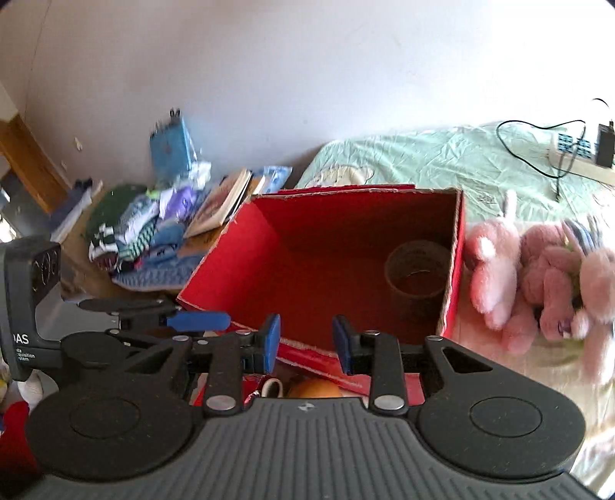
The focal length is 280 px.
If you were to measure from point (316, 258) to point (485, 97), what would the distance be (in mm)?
486

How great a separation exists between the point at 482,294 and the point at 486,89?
0.47 metres

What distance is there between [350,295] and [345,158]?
350 millimetres

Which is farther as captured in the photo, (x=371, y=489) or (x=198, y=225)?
(x=198, y=225)

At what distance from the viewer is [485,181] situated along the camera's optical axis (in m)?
0.38

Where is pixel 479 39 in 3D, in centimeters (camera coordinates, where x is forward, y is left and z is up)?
(34.8, -33.0, 40.7)

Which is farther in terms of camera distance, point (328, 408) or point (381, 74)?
point (381, 74)

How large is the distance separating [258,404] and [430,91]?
642 mm

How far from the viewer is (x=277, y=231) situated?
0.39 meters

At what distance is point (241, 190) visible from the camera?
52.4cm

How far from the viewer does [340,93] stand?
1.839 ft

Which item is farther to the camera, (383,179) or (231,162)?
(231,162)

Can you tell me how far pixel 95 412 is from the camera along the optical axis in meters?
0.04

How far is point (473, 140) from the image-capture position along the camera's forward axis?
461 millimetres

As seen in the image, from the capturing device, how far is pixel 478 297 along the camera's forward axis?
8.78 inches

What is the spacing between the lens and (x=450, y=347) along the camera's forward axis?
0.260 ft

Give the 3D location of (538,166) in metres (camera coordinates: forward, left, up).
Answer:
(0.352, -0.403, 0.149)
